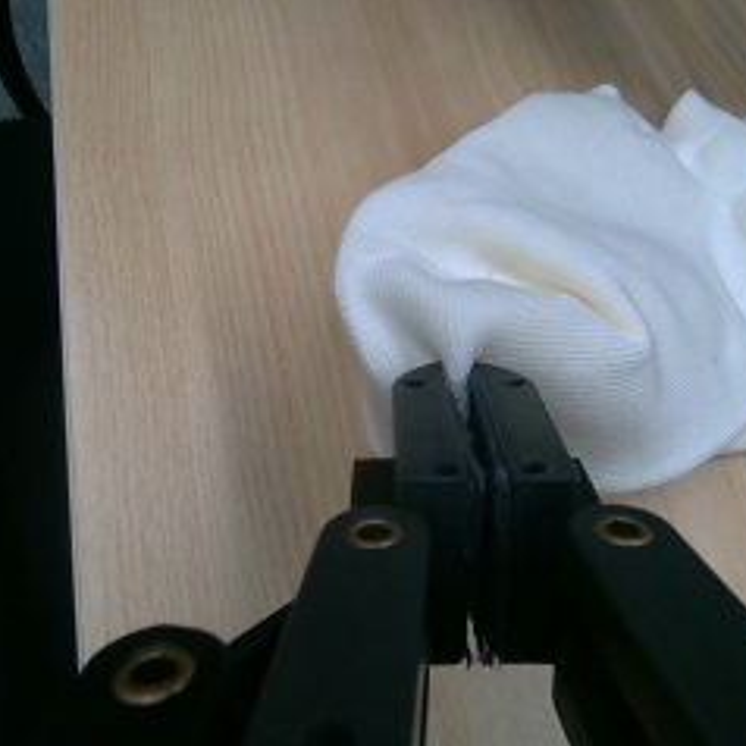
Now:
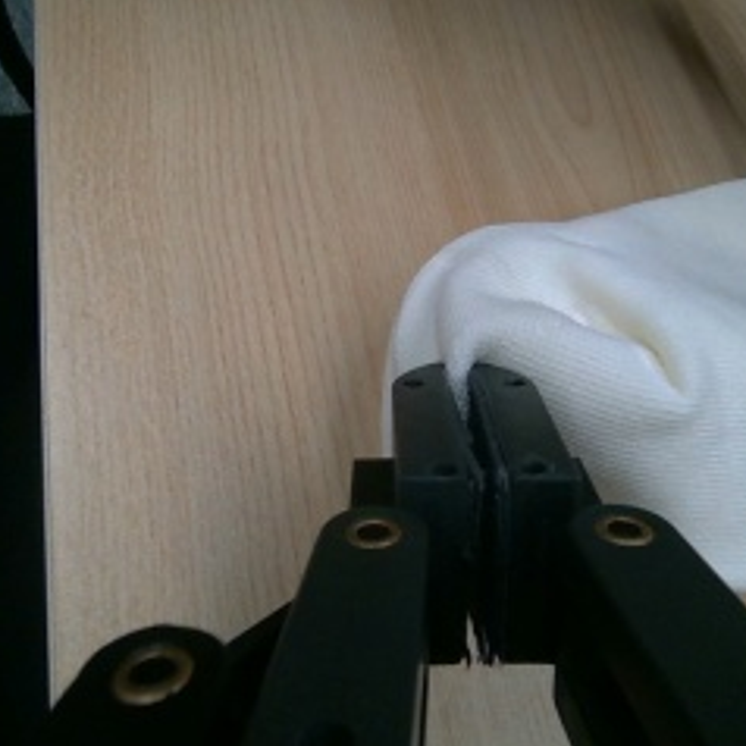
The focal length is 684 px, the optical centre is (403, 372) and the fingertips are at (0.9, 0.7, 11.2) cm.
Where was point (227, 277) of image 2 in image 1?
[219, 230]
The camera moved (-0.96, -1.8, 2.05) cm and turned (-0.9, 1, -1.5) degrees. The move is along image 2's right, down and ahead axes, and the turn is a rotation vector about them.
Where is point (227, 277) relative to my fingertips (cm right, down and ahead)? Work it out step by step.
Match in image 1: (219, 230)
Lens distortion: small
With the camera's turn undone = (219, 230) rotated by (0.9, -1, 1.5) degrees = (209, 213)
Disparity in y = 213 - 277 = -64 px
Pixels from centre = 213 - 372 = -159 px
Depth = (focal length * move down - pixels from centre * move ahead) / disparity = (684 * (-1.8) - (-159) * 2.05) / (-64) = (-1231.2 - (-325.95)) / (-64) = -905.25 / (-64) = 14.1 cm
Right of the camera = (x - centre x) * depth / focal length = (227 - 403) * 14.1 / 684 = -3.6 cm
Down from the camera = (y - centre y) * depth / focal length = (277 - 372) * 14.1 / 684 = -2.0 cm
From the fingertips = (right, down, depth) - fingertips = (-3.6, -2.0, 14.1) - (0.9, 0.7, 11.2) = (-4.5, -2.7, 2.9) cm
Between the fingers? no
